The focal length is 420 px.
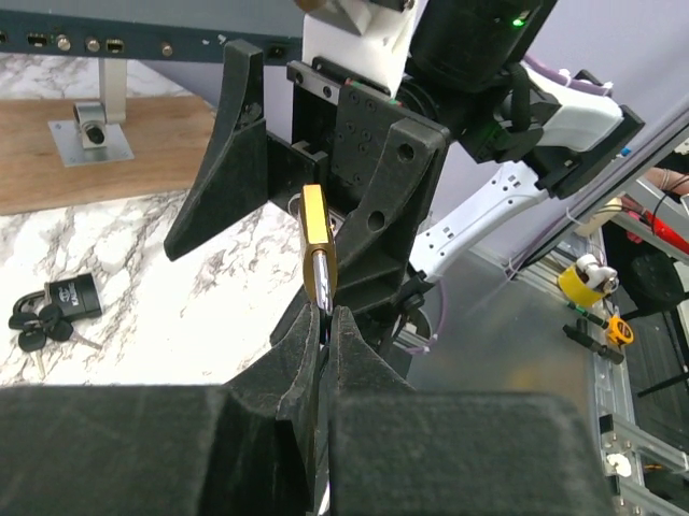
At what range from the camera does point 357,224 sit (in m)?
0.20

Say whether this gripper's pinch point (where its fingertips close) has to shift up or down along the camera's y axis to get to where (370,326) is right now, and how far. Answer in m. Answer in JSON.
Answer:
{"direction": "down", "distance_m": 0.081}

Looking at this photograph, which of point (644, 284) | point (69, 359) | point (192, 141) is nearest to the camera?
point (69, 359)

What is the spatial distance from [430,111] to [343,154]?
70 mm

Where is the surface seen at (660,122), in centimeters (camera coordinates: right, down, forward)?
(48.2, -21.8, 64.2)

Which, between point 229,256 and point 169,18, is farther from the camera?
point 229,256

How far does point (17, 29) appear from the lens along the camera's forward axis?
14.32 inches

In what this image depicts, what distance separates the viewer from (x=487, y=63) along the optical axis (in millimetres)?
233

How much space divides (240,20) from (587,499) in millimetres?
554

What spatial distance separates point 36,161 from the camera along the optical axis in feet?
2.01

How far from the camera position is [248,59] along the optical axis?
20.9cm

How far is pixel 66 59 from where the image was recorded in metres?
0.77

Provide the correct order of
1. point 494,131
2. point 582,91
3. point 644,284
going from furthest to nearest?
point 644,284 → point 582,91 → point 494,131

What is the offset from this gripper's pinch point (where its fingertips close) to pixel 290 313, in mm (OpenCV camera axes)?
(-21, 5, 53)

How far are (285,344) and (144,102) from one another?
2.669ft

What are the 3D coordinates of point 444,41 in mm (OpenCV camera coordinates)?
(52, -120, 226)

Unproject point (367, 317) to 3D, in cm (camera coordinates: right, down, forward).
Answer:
(3.2, 8.7, 67.6)

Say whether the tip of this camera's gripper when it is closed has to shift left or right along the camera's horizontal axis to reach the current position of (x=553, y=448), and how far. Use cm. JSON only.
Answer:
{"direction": "right", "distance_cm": 2.2}

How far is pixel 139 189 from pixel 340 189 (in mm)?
530

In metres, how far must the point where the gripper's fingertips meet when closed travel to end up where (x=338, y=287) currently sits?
0.06

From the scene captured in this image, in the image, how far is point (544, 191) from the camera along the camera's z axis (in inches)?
20.20

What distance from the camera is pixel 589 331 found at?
88.1 cm

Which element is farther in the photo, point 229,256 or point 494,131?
point 229,256

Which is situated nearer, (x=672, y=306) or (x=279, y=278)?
(x=279, y=278)

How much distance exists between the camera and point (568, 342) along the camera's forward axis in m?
0.86

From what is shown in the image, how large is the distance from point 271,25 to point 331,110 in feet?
1.13

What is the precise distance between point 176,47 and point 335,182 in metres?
0.32
